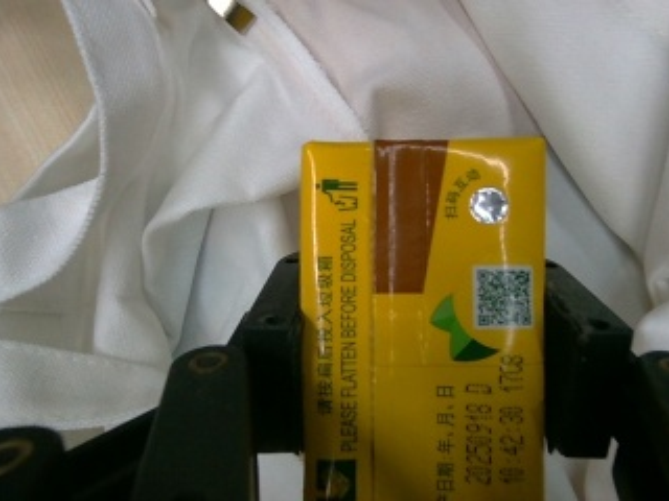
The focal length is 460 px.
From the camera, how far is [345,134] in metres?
0.149

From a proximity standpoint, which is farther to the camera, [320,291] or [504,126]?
[504,126]

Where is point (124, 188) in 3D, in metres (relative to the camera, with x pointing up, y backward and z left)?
(0.018, -0.134, 0.060)

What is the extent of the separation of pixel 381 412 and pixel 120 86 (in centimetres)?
10.0

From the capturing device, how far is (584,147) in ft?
0.525

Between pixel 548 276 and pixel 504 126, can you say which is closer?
pixel 548 276

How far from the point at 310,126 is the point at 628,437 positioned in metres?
0.125

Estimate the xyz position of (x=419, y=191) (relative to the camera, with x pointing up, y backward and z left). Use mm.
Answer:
(9, -69, -13)

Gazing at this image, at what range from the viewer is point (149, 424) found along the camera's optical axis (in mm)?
68

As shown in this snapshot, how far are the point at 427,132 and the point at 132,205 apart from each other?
0.101 metres

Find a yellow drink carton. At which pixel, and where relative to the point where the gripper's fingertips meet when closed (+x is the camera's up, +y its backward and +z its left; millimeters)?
(425,312), offset (-3, 41, 3)

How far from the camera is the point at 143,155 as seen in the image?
13.3cm

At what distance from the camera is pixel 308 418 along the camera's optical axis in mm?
75

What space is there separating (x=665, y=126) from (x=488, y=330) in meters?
0.128

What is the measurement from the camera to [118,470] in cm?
6.4

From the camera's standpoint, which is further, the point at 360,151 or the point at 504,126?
the point at 504,126

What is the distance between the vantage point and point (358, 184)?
0.069 m

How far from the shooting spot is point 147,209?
0.479 feet
